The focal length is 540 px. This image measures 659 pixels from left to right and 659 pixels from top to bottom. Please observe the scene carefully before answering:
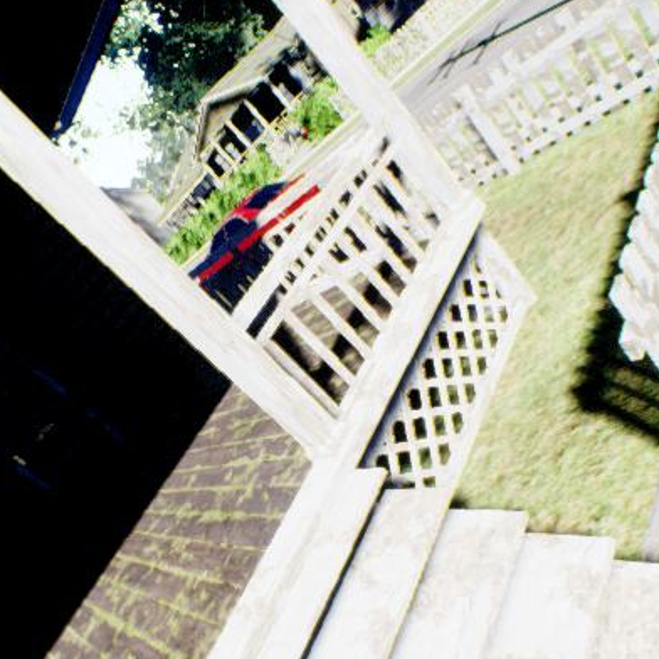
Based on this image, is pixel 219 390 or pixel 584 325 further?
pixel 219 390

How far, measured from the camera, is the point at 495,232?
6792 millimetres

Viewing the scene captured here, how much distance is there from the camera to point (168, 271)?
2.86 meters

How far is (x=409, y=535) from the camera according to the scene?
2.75 metres

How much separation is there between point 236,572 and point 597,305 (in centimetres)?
338

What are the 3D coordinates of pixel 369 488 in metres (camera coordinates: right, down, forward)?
(0.21, 0.88, 2.93)

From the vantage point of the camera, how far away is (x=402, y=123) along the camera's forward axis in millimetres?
4548

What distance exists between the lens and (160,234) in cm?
6622

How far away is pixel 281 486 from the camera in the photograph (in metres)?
3.55

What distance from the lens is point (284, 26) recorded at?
1748 inches

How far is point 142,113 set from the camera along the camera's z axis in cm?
7810

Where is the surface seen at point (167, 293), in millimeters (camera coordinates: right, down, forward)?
(-873, -185, 2821)

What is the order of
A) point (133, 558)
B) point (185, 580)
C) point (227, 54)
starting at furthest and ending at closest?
point (227, 54)
point (133, 558)
point (185, 580)

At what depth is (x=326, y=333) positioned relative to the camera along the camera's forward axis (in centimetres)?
513

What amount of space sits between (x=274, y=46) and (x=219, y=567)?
4551 cm

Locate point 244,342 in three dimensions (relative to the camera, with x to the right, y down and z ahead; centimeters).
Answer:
(-50, 8, 306)

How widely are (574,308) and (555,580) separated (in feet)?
8.80

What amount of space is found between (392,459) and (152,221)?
67692 millimetres

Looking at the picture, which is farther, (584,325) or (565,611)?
(584,325)

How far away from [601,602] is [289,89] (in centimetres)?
4598

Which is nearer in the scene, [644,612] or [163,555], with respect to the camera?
[644,612]

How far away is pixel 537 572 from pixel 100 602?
3.52 meters

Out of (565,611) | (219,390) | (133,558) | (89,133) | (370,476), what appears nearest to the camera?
(565,611)
